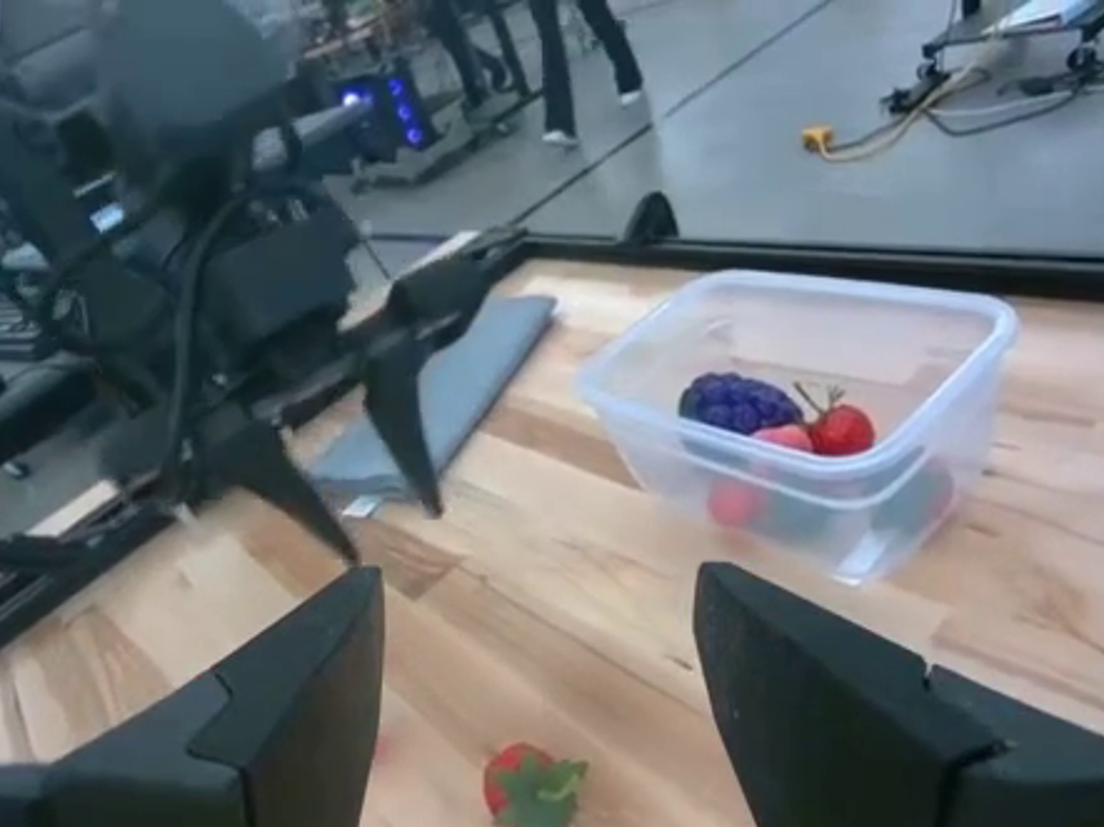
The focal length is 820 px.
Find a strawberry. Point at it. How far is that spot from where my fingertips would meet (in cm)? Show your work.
Where the fingertips would meet: pixel (544, 592), depth: about 10.9 cm
Strawberry: pixel (530, 783), depth: about 31.7 cm
Forward = object depth - fingertip depth = 31.7 - 10.9 = 20.8 cm
Right of the fingertips: about 1.5 cm
Down from the fingertips: about 11.0 cm
Distance = sqrt(forward^2 + right^2 + down^2) = sqrt(20.8^2 + 1.5^2 + 11.0^2) = 23.6 cm
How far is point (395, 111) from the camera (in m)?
4.657
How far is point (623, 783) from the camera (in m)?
0.330
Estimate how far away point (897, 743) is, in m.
0.064
